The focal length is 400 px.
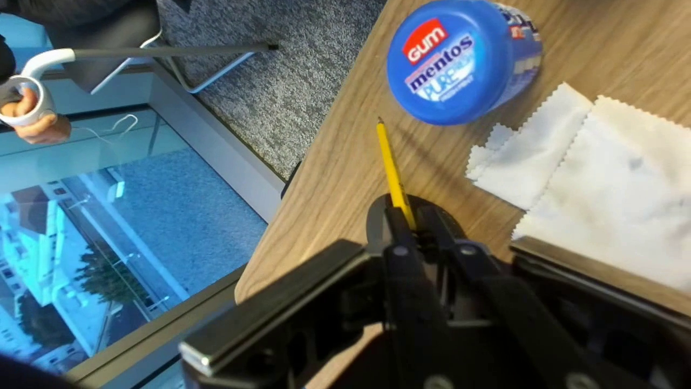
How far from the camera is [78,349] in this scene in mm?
841

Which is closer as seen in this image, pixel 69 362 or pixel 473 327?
pixel 473 327

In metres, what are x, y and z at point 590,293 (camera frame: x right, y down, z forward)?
(0.066, 0.026, 0.106)

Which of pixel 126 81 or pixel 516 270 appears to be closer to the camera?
pixel 516 270

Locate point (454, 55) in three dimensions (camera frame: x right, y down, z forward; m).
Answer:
(0.046, -0.058, 0.164)

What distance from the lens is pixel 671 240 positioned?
22.1cm

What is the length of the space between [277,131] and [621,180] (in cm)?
121.4

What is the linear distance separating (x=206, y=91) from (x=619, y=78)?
1464 mm

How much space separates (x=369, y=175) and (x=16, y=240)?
110.3 cm

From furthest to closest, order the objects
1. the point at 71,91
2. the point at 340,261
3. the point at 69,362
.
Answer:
the point at 71,91 > the point at 69,362 > the point at 340,261

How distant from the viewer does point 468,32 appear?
0.159 meters

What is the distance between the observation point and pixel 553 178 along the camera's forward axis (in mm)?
246

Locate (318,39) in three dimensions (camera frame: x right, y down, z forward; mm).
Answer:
(-75, -455, 1157)

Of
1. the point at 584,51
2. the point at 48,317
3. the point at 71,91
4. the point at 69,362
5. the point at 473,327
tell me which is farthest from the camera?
the point at 71,91

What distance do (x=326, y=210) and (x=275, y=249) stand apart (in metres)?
0.091

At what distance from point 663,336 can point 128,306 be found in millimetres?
1084

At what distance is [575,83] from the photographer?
0.230m

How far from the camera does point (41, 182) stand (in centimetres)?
119.5

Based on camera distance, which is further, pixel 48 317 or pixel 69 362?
pixel 48 317

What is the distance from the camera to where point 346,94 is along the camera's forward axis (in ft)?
1.029

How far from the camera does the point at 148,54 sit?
0.911 m

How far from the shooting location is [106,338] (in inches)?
34.60

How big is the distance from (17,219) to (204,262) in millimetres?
494
